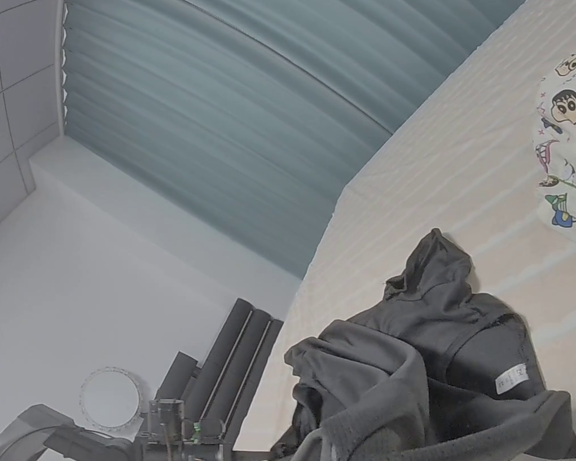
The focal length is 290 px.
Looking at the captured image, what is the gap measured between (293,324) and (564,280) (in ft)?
2.646

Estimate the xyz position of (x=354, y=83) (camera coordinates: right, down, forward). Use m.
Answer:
(0.339, -0.819, 1.527)

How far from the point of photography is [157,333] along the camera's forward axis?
2.175 metres

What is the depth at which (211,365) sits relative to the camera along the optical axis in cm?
203.4

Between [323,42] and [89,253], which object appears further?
[89,253]

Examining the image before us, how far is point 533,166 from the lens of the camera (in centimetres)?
31.6

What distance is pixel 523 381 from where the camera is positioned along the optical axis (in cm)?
17.3

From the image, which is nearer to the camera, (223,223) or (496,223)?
(496,223)

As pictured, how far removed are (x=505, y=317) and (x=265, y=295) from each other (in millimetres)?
2517

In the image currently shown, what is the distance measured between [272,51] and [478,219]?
5.274 feet

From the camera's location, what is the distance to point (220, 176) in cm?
232.8

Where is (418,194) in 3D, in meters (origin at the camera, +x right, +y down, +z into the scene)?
(0.292, -0.087, 0.622)

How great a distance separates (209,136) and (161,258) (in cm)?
106.7

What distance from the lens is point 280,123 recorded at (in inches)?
73.31

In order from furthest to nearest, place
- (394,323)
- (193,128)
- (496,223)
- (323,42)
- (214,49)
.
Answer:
(193,128)
(214,49)
(323,42)
(394,323)
(496,223)

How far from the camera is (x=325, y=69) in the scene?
153.8 centimetres

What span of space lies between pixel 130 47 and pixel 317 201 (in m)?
1.734

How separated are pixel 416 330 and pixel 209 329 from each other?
7.395 feet

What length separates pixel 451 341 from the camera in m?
0.273

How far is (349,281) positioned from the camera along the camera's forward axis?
699 millimetres

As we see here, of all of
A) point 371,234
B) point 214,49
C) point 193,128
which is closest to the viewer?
point 371,234

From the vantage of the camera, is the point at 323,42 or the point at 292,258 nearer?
the point at 323,42

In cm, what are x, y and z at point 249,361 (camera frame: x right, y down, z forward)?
(-32.1, 100.9, 214.1)
